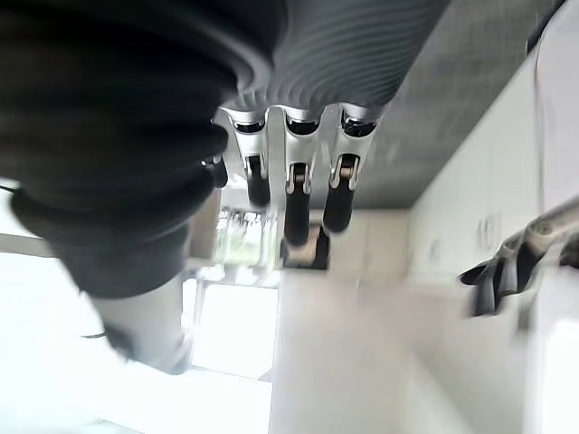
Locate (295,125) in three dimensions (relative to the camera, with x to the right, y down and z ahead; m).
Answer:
(0.009, -0.050, 0.135)

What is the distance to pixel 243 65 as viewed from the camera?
0.061 m

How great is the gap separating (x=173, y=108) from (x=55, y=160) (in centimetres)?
2.5

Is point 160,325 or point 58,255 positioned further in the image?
point 160,325

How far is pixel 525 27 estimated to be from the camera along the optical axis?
920 mm

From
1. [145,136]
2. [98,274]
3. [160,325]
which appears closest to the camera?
[145,136]

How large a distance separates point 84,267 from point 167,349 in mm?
90

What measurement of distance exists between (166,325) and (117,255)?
6.9 cm

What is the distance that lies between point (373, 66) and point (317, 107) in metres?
0.020

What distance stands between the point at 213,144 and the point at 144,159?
0.018m

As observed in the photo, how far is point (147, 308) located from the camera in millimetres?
118

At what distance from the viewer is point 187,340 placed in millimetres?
168

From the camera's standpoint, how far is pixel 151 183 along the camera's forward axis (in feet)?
0.220

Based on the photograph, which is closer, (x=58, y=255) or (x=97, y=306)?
(x=58, y=255)

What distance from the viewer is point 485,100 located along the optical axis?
1.234m

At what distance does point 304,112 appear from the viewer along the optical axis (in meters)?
0.095

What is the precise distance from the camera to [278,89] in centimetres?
8.2

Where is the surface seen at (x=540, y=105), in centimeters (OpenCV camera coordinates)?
(86.5, -41.3, 92.1)

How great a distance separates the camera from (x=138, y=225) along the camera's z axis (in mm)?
71

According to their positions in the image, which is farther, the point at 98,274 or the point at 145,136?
the point at 98,274

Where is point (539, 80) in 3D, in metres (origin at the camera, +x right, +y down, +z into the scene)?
(0.876, -0.505, 0.933)

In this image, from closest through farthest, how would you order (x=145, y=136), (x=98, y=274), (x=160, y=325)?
(x=145, y=136)
(x=98, y=274)
(x=160, y=325)

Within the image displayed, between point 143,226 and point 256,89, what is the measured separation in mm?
46
